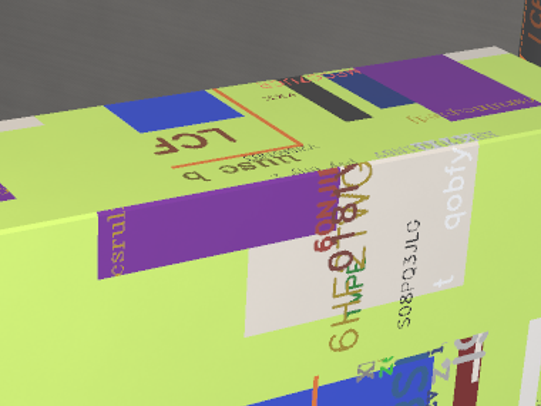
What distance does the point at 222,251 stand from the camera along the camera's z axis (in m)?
0.36

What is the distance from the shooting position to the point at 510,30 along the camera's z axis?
2.094 ft

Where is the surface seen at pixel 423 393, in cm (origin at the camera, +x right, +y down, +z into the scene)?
(3.9, 4.9, 40.9)

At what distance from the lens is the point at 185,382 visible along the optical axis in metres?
0.37

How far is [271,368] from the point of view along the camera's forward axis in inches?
14.91

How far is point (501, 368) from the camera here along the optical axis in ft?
1.38

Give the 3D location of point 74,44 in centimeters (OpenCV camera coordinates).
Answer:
(-9.4, -7.6, 75.8)

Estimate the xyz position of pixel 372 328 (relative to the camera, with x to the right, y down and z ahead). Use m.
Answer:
(0.025, 0.031, 0.391)

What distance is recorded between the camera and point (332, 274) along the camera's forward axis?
378mm

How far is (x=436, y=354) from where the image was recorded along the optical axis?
406mm

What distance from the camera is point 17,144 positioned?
37.0cm

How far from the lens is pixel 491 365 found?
419mm
